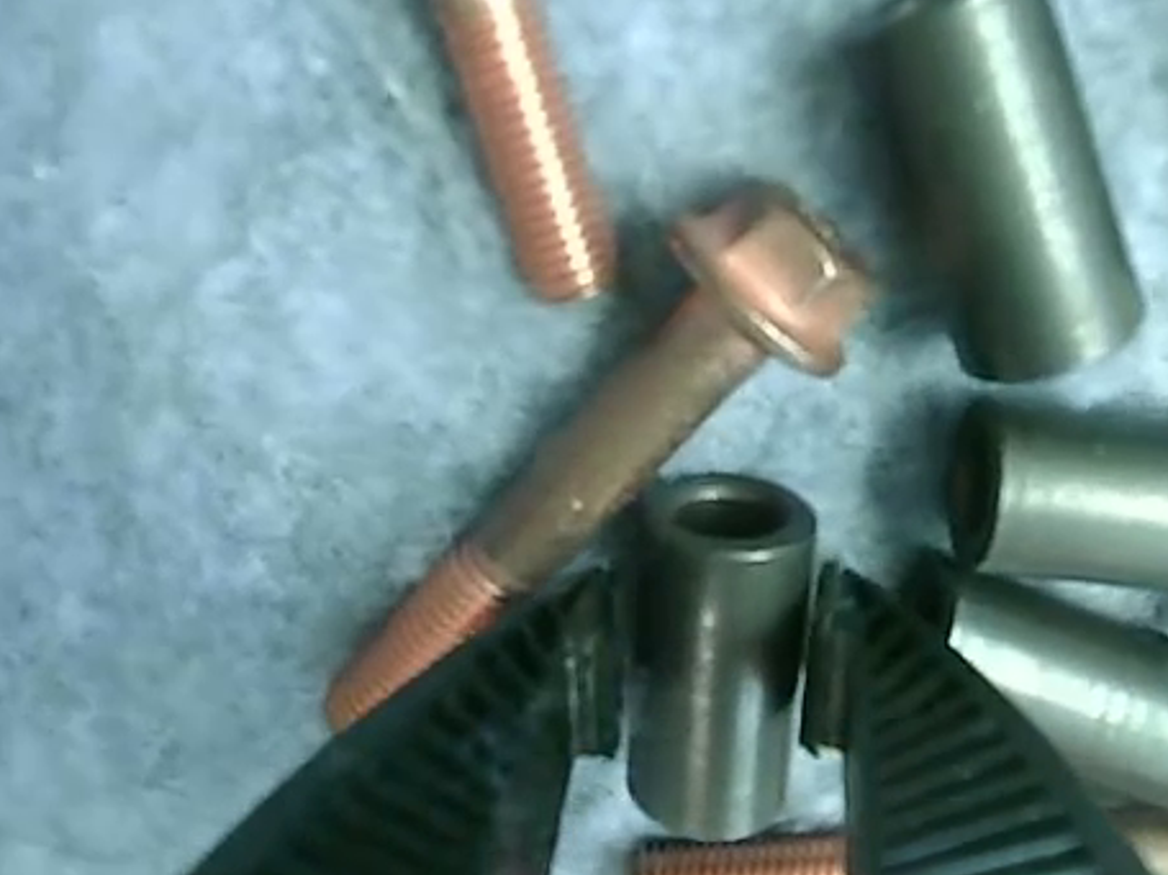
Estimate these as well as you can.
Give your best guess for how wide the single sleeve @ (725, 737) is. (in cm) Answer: 1.7
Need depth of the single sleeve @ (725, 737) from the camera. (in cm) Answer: 11.4
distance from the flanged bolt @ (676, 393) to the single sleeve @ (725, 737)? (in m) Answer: 0.035
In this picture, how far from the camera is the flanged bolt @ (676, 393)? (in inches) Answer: 4.2
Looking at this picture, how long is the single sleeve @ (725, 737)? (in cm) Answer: 3.8
